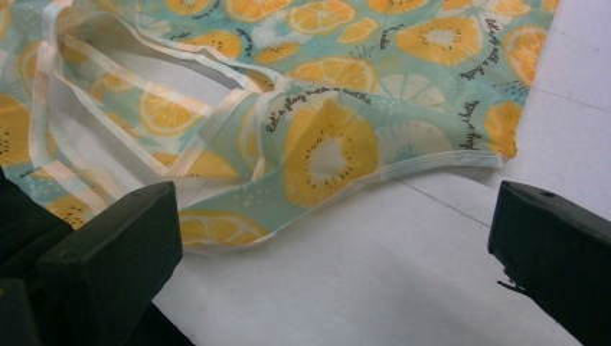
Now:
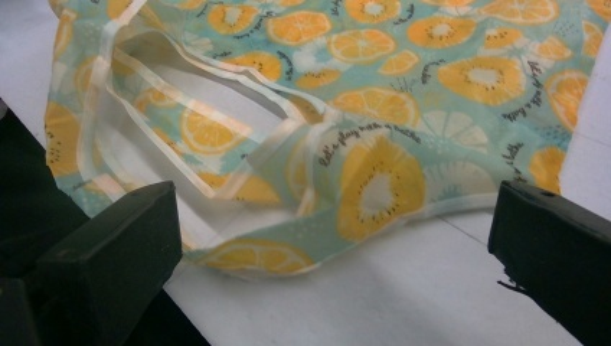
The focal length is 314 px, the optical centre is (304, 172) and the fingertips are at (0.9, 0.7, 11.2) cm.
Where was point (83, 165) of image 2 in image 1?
[36, 155]
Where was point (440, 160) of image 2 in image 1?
[392, 121]
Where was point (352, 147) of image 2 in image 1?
[298, 111]
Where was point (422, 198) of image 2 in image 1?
[376, 160]
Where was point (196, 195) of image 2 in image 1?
[149, 174]
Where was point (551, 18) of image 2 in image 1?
out of view
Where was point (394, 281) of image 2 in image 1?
[353, 246]
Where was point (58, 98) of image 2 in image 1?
[3, 88]
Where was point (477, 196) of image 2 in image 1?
[433, 155]
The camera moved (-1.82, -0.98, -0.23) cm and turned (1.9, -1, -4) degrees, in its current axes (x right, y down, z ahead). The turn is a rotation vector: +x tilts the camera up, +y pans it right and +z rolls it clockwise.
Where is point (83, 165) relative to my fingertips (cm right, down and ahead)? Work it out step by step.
Match in image 1: (36, 155)
Lens distortion: small
Without the rotation = (36, 155) rotated by (-1.9, 1, 4) degrees = (47, 147)
Parallax in x = 47 - 83 = -36 px
Pixels from centre = 47 - 304 = -257 px
Depth = (focal length · move right - pixels from centre · move ahead) / parallax = (314 · (-1.82) - (-257) · (-0.23)) / (-36) = (-571.48 - 59.11) / (-36) = -630.59 / (-36) = 17.5 cm
Right of the camera ≈ -12.5 cm
Down from the camera ≈ -0.4 cm
Offset = (right, down, depth) - fingertips = (-12.5, -0.4, 17.5) - (0.9, 0.7, 11.2) = (-13.4, -1.1, 6.3) cm
Between the fingers? no
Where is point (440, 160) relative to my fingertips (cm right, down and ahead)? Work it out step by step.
Match in image 1: (392, 121)
Lens distortion: small
Without the rotation = (392, 121) rotated by (-1.9, 1, 4) degrees = (401, 138)
Parallax in x = 401 - 440 = -39 px
Pixels from centre = 401 - 304 = 97 px
Depth = (focal length · move right - pixels from centre · move ahead) / parallax = (314 · (-1.82) - 97 · (-0.23)) / (-39) = (-571.48 - (-22.31)) / (-39) = -549.17 / (-39) = 14.1 cm
Right of the camera = (x - centre x) · depth / focal length = (440 - 304) · 14.1 / 314 = 6.1 cm
Down from the camera = (y - centre y) · depth / focal length = (160 - 172) · 14.1 / 314 = -0.5 cm
Offset = (right, down, depth) - fingertips = (6.1, -0.5, 14.1) - (0.9, 0.7, 11.2) = (5.2, -1.2, 2.9) cm
Between the fingers? no
